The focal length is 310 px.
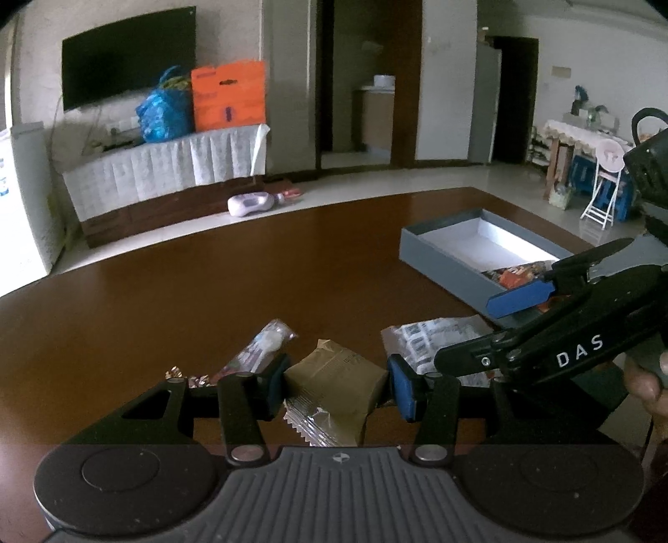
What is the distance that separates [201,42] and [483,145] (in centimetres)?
334.9

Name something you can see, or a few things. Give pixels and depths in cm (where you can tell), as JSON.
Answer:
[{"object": "box", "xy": [480, 242], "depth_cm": 44.1}, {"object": "brown snack packet", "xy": [334, 389]}, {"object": "brown table", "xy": [209, 293], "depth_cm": 33.1}]

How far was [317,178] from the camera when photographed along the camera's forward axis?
250.4 cm

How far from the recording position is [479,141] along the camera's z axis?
3.360m

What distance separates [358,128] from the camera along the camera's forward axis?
12.077 feet

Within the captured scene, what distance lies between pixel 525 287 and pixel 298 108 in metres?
2.357

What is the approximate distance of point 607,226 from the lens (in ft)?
7.022

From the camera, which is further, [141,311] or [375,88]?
[375,88]

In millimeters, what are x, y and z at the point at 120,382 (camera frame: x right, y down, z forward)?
(-195, 88, 219)

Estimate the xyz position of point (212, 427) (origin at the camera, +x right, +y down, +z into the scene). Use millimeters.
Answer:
(-91, 104, 197)

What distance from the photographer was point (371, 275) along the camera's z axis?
1.192 ft

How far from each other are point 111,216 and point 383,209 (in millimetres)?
1731

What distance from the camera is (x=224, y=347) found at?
26.6 centimetres

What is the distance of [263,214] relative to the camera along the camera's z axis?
180.0 centimetres

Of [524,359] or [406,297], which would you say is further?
[406,297]

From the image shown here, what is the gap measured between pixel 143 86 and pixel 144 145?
52.2 cm

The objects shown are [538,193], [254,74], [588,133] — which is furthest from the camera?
[538,193]

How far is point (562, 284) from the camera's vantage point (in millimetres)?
196
